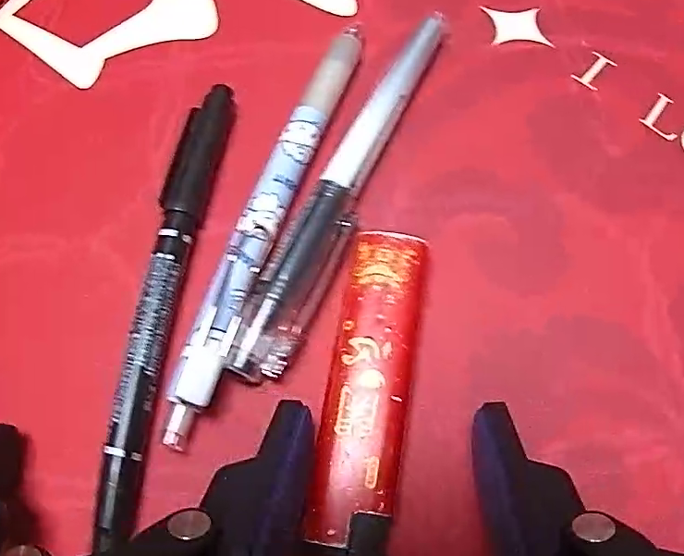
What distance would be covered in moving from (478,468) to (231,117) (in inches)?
4.70

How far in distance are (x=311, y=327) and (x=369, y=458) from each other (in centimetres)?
3.7

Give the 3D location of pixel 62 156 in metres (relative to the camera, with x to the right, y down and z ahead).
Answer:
(-0.094, -0.040, 0.172)

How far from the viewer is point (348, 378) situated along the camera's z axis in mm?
128

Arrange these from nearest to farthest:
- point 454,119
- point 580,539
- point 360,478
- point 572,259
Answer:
point 580,539 < point 360,478 < point 572,259 < point 454,119

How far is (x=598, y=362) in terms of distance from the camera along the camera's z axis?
0.13m

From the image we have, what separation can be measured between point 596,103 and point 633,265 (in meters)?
0.06

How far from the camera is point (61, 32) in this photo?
0.659ft

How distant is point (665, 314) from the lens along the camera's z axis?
5.33 inches

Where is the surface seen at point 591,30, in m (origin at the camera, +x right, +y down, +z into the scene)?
(0.090, -0.091, 0.181)

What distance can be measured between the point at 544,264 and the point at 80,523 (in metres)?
0.14

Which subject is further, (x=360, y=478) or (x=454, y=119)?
(x=454, y=119)

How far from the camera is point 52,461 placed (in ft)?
0.43

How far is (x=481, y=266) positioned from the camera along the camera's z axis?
14.5 cm

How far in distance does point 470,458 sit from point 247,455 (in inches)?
2.05

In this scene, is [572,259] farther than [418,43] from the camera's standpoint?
No

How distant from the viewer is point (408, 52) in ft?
0.55

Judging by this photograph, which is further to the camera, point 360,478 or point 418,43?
point 418,43

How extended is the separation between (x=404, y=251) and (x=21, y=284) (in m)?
0.11

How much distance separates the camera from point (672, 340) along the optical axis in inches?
5.20

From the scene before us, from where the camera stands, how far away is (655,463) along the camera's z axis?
0.12m

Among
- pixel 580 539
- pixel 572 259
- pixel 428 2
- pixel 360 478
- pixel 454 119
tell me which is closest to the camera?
pixel 580 539

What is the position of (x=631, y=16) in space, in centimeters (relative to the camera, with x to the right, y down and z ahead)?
(11.1, -10.3, 18.5)
